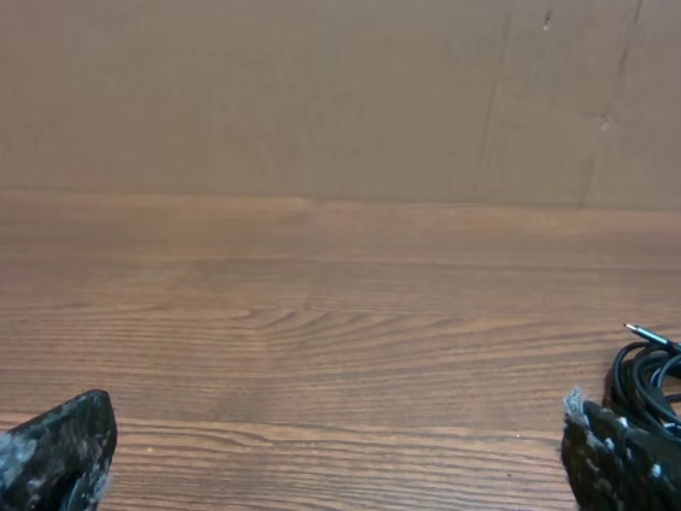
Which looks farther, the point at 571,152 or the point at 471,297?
the point at 571,152

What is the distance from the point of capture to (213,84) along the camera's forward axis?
1.850ft

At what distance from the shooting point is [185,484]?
264 millimetres

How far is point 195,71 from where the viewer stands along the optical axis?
0.558 meters

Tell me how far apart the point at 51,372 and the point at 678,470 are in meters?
0.383

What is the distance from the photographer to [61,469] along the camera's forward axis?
0.079m

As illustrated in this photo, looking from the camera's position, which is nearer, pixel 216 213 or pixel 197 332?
pixel 197 332

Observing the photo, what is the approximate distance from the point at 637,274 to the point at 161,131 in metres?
0.582

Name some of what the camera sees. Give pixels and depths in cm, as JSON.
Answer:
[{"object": "brown cardboard wall", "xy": [318, 85], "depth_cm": 55.9}]

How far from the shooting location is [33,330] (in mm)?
380

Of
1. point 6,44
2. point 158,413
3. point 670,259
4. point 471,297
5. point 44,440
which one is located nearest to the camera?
point 44,440

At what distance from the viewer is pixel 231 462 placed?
0.908 ft

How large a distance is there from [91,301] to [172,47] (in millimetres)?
317

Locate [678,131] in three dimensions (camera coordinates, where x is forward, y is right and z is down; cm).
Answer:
(56.8, 42.5, -15.6)

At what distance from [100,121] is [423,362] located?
0.511m

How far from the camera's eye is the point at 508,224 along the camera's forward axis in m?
0.565

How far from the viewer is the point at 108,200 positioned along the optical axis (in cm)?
60.8

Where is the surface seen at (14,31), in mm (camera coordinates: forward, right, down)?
(546, -385, -265)
